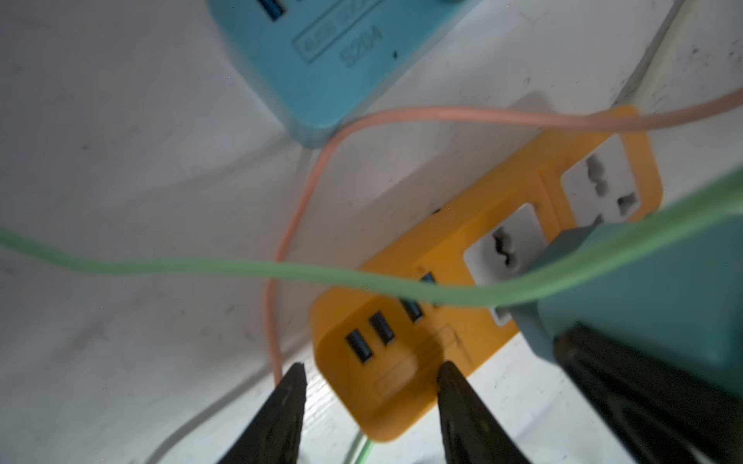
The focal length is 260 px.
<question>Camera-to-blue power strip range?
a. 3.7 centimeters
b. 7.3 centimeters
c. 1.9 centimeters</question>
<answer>b.</answer>
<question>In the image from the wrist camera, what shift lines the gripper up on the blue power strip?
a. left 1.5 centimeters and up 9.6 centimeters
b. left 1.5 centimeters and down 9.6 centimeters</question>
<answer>a.</answer>
